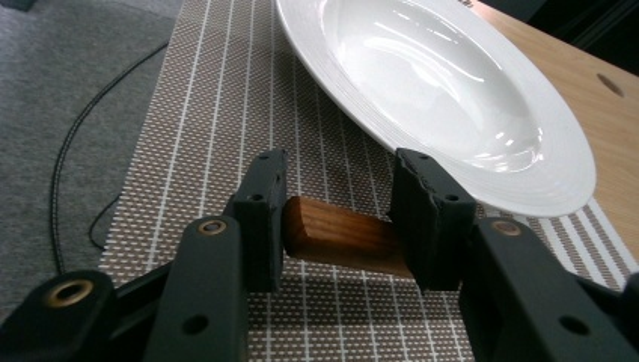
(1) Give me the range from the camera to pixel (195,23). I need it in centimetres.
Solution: Its depth is about 17.2 centimetres.
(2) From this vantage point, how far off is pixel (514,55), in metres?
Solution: Estimated at 0.250 metres.
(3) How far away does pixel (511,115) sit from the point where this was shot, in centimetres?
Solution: 22.3 centimetres from the camera.
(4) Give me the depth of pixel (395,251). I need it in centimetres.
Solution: About 9.9 centimetres from the camera.
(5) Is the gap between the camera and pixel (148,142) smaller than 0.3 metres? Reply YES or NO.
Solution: YES
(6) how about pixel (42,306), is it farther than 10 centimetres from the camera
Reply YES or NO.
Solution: NO
